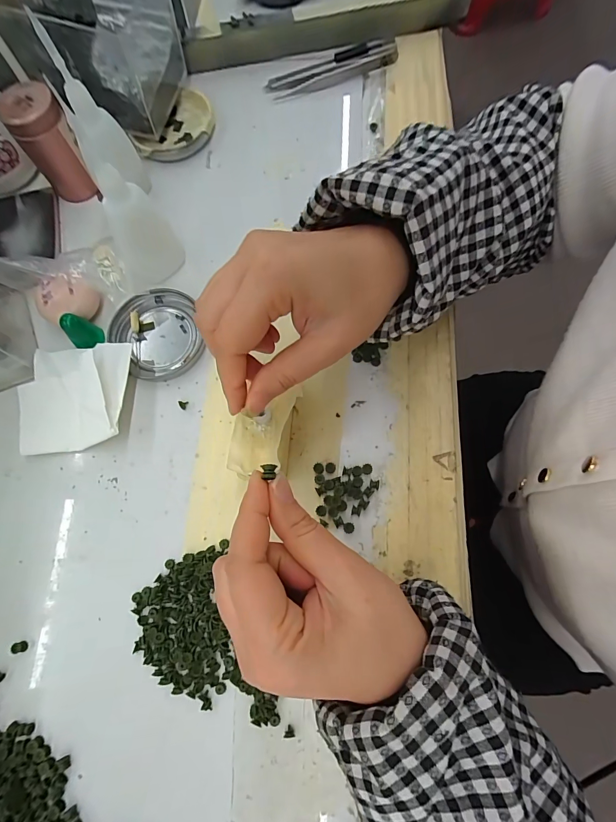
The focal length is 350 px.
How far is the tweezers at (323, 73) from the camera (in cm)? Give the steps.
Edges: (268, 93), (397, 45)
True span across the line of sight: about 13.4 cm
Span in the image = sqrt((397 - 268)^2 + (93 - 45)^2) = 138 px
Depth = focal length * true span / span in the image = 350 * 13.4 / 138 = 34.0 cm
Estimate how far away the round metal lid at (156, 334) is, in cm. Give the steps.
Edges: (107, 338), (202, 338)
True span across the line of sight: about 7.8 cm
Span in the image = 202 - 107 = 95 px
Depth = focal length * true span / span in the image = 350 * 7.8 / 95 = 28.7 cm
